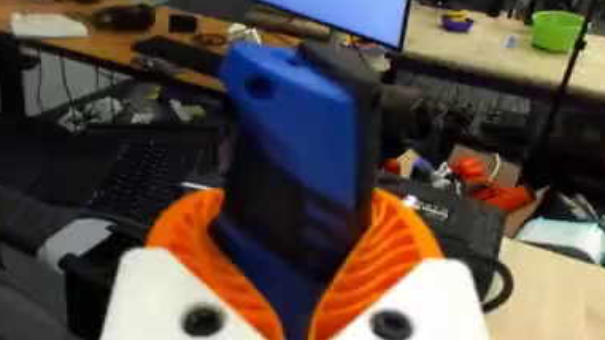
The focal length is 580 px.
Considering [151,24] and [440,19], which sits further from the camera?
[440,19]

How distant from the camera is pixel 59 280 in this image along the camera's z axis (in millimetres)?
382

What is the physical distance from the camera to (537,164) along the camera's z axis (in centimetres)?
228.6

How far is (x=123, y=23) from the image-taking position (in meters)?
1.792

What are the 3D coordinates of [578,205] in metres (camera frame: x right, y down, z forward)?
(0.493, 0.064, 1.064)

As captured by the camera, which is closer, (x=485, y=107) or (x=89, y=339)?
(x=89, y=339)

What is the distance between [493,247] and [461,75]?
4.840ft

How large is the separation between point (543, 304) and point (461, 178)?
17.97 inches

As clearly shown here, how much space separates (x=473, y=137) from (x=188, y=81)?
5.510ft

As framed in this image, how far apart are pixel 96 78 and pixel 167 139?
2.266 m

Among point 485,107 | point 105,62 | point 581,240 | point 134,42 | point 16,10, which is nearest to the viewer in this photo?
point 581,240

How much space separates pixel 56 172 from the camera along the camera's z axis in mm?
866

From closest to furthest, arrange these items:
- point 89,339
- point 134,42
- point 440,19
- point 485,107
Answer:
1. point 89,339
2. point 134,42
3. point 440,19
4. point 485,107

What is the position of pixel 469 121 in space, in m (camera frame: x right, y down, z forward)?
(0.824, -0.242, 2.920)

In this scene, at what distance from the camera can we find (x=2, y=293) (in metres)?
0.418

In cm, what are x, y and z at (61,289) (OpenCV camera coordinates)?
(-16.2, 8.0, 38.3)

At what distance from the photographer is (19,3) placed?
1.895 m

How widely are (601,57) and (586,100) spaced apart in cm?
48.3

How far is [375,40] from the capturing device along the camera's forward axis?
1.466m

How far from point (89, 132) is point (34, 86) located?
1.918 m

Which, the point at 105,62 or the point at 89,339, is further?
the point at 105,62

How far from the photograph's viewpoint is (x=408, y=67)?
85.09 inches

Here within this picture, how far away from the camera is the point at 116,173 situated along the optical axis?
866 mm
